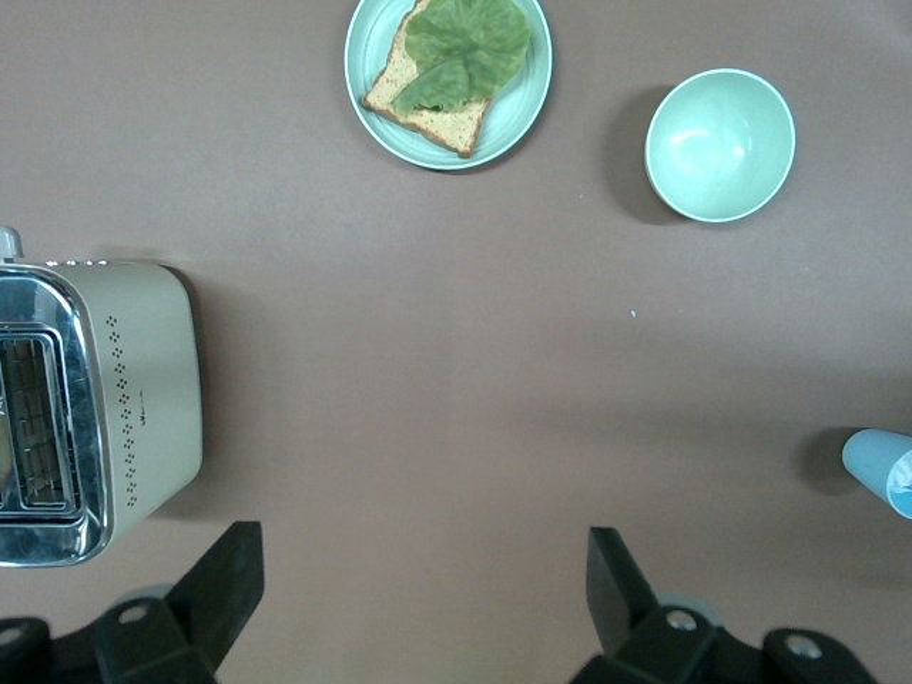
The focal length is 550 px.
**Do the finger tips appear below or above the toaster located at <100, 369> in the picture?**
In the picture, the finger tips are below the toaster located at <100, 369>.

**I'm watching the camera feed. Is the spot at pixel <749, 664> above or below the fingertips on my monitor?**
In the image, the spot at pixel <749, 664> is below the fingertips.

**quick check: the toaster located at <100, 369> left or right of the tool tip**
Pretty sure it's left.

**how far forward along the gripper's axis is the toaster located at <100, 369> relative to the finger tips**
The toaster located at <100, 369>: 10.8in.

